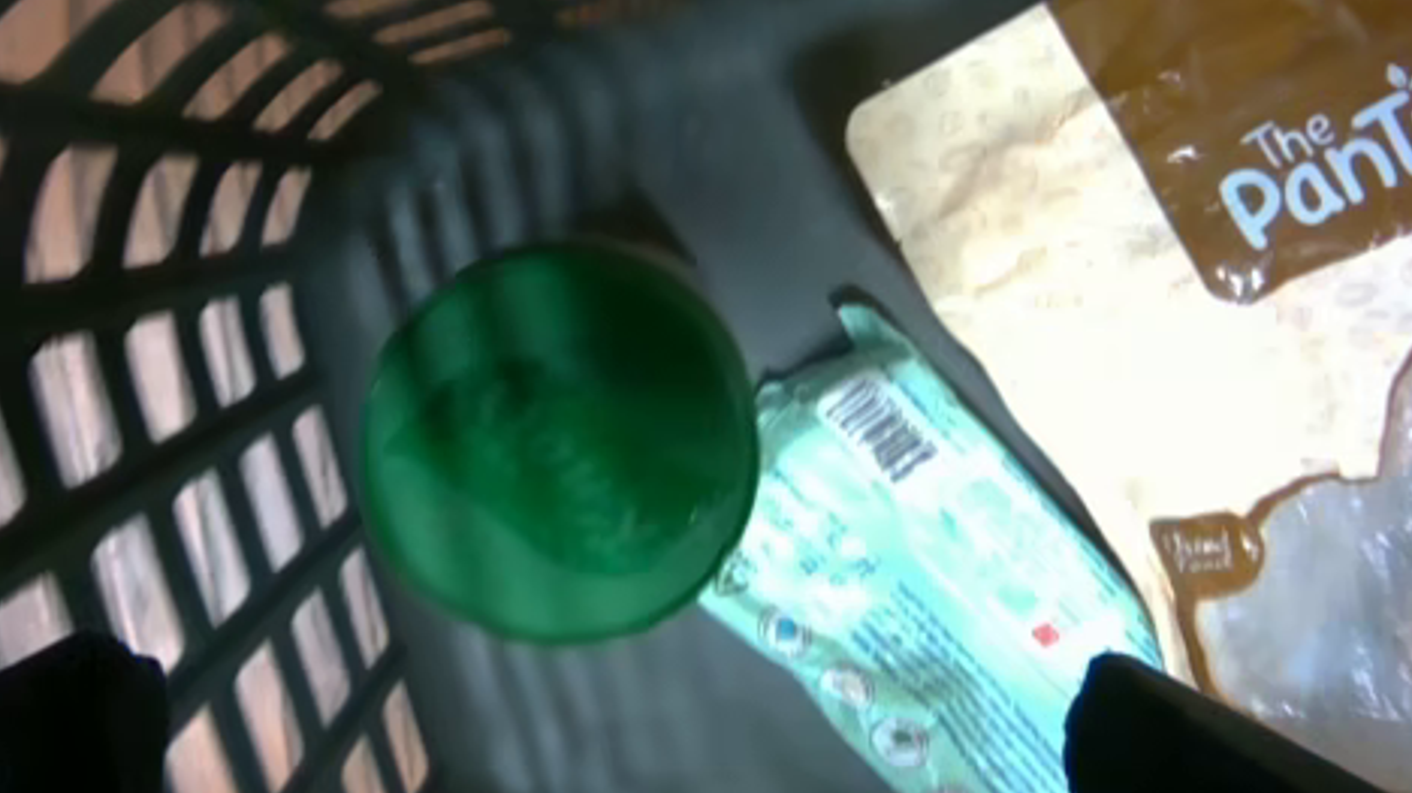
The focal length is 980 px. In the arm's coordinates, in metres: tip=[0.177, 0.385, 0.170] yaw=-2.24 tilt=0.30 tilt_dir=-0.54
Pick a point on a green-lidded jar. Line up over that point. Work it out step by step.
Green-lidded jar: at (562, 450)
Spot straight below the gripper: (616, 487)
Error right in the image ≈ -0.009 m
Error up in the image ≈ 0.006 m
Image right, in the arm's axes = (cos(yaw), sin(yaw)) = (cos(-2.24), sin(-2.24)) = (-0.620, -0.784)
Image up, in the arm's axes = (-sin(yaw), cos(yaw)) = (0.784, -0.620)
Move = error right · image right + error up · image up = -0.009 · (-0.620, -0.784) + 0.006 · (0.784, -0.620) = (0.010, 0.003) m
Target = tip + move = (0.177, 0.385) + (0.010, 0.003) = (0.187, 0.388) m
Length of the move = √(0.010² + 0.003²) = 0.010 m
Lined up to begin with (within 0.02 m)? 0.010 < 0.02, so yes
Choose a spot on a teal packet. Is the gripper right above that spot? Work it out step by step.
Teal packet: at (918, 586)
Spot straight below the gripper: (616, 487)
Error right in the image ≈ 0.070 m
Error up in the image ≈ -0.043 m
Image right, in the arm's axes = (cos(yaw), sin(yaw)) = (cos(-2.24), sin(-2.24)) = (-0.620, -0.784)
Image up, in the arm's axes = (-sin(yaw), cos(yaw)) = (0.784, -0.620)
Move = error right · image right + error up · image up = 0.070 · (-0.620, -0.784) + (-0.043) · (0.784, -0.620) = (-0.077, -0.028) m
Target = tip + move = (0.177, 0.385) + (-0.077, -0.028) = (0.100, 0.357) m
Length of the move = √((-0.077)² + (-0.028)²) = 0.082 m
Lined up (within 0.02 m)? 0.082 ≥ 0.02, so no
